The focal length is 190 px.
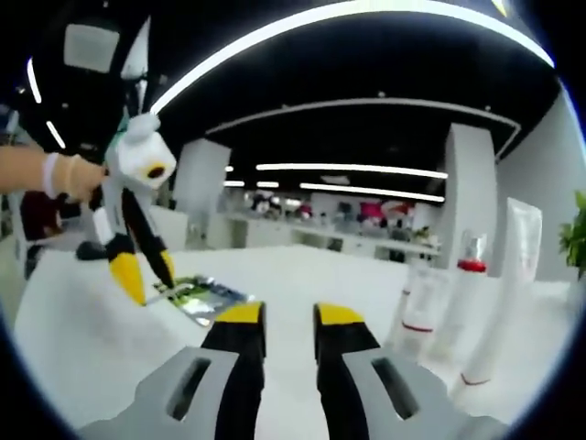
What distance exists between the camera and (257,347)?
66 mm

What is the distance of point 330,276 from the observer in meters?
0.533

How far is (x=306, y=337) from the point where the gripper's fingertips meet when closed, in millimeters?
136

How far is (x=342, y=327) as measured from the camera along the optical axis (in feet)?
0.252

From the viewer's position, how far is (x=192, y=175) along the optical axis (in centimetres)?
385.7

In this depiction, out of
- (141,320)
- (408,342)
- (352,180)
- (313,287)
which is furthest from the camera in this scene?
(352,180)

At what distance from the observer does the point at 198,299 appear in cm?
27.0

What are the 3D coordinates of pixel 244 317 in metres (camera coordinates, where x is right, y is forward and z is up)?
(-0.024, 0.089, -0.051)

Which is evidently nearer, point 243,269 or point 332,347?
point 332,347

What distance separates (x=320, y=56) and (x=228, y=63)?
1.303 metres

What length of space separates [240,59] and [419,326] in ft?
9.814

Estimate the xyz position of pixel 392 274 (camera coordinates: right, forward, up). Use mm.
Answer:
(359, 604, -198)

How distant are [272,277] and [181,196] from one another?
4.140 meters

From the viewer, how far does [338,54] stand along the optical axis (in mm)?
1625

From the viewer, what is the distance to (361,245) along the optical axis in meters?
2.190

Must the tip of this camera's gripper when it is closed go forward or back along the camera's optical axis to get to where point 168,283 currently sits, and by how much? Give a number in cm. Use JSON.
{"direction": "forward", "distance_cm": 7.2}

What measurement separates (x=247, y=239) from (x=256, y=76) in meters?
2.542

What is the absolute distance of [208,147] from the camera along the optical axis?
4142 mm

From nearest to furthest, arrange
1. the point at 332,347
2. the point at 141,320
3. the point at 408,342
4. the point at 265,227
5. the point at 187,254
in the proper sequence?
the point at 332,347, the point at 408,342, the point at 141,320, the point at 187,254, the point at 265,227

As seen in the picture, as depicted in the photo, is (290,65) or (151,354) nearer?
(151,354)

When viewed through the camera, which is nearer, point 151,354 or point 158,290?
point 151,354

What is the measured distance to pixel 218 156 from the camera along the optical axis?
435.8 centimetres

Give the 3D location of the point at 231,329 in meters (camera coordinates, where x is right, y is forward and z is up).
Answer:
(-0.028, 0.076, -0.051)

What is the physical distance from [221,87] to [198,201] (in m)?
2.435

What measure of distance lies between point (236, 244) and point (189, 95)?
3.056 meters

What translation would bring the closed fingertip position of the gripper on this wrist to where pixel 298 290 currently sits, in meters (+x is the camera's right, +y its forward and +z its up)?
(0.005, 0.268, -0.097)

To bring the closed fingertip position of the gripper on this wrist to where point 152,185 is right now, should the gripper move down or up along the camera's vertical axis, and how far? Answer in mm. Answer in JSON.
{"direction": "up", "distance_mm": 95}
